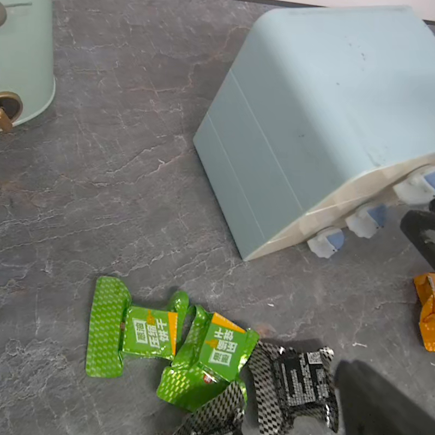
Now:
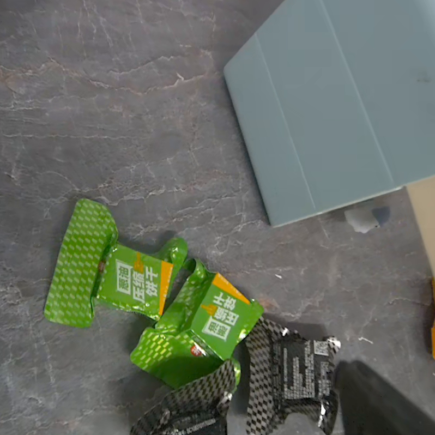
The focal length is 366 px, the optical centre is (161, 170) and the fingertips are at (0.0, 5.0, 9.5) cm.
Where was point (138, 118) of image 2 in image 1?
[134, 202]
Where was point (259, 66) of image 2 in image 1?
[214, 139]
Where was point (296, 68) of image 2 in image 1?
[238, 141]
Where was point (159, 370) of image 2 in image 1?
[183, 401]
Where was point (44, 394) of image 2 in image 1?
out of view
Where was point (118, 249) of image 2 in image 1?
[133, 310]
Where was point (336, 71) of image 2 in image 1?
[261, 140]
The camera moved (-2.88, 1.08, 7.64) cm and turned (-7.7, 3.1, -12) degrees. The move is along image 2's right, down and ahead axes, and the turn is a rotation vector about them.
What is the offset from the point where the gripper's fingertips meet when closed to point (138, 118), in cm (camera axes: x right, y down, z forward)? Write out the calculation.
Match in image 1: (134, 202)
Lens distortion: small, but non-square pixels can throw off triangulation
Depth ≈ 27.2 cm
Right of the camera ≈ -1.7 cm
Down from the camera ≈ -3.6 cm
Offset = (right, down, depth) − fingertips = (-1.7, -3.6, 27.2) − (0.0, 5.0, 9.5) = (-1.7, -8.6, 17.7) cm
Would closing now pinch that exact spot? no
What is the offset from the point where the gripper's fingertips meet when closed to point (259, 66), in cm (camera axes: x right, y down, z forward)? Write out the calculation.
Match in image 1: (214, 139)
Lens distortion: small
Corrected for the turn = (214, 139) rotated by (7.7, -3.1, 12) degrees = (205, 99)
Disparity in x = 205 − 259 = -54 px
Pixels from centre = 205 − 161 = 44 px
Depth = (focal length × move right − pixels from centre × move ahead) / disparity = (366 × (-2.88) − 44 × 7.64) / (-54) = (-1054.08 − 336.16) / (-54) = -1390.24 / (-54) = 25.7 cm
Right of the camera ≈ 6.9 cm
Down from the camera ≈ -6.8 cm
Offset = (right, down, depth) − fingertips = (6.9, -6.8, 25.7) − (0.0, 5.0, 9.5) = (6.9, -11.8, 16.2) cm
Would closing now pinch that exact spot? no
